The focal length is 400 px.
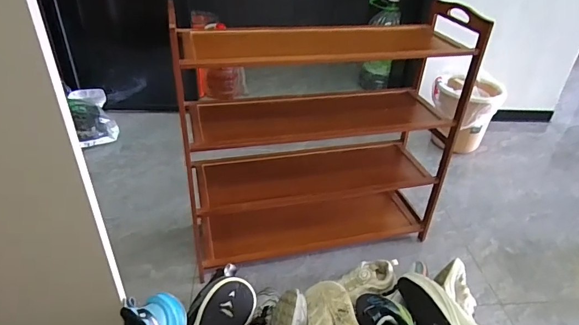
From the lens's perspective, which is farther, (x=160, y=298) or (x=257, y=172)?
(x=257, y=172)

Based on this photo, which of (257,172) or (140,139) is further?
(140,139)

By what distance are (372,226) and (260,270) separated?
0.38 meters

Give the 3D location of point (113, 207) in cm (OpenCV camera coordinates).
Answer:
(-52.4, 13.4, 121.4)

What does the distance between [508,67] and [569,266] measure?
122.2 cm

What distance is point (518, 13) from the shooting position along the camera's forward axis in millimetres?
1830

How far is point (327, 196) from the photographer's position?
1.25m

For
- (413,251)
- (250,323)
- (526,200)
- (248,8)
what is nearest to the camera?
(250,323)

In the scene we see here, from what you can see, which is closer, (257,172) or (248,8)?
(257,172)

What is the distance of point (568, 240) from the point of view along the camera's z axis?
1.22 metres

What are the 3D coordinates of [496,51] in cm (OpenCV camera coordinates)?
(105.0, -56.0, 199.2)

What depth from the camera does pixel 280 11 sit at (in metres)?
2.65

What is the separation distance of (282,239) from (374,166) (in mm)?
365

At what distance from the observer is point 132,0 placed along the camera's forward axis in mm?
2415

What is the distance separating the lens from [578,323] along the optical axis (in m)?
0.97

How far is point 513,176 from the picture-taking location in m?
1.52

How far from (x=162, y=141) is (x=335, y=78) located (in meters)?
1.06

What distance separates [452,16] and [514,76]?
48.98 inches

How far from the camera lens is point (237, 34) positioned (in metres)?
0.90

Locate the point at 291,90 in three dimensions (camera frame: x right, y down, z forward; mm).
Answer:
(14, -371, 2058)

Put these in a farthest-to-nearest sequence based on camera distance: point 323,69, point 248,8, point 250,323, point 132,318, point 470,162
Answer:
point 248,8 > point 323,69 > point 470,162 > point 250,323 > point 132,318

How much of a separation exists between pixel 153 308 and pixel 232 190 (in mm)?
521

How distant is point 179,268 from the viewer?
1.08 meters
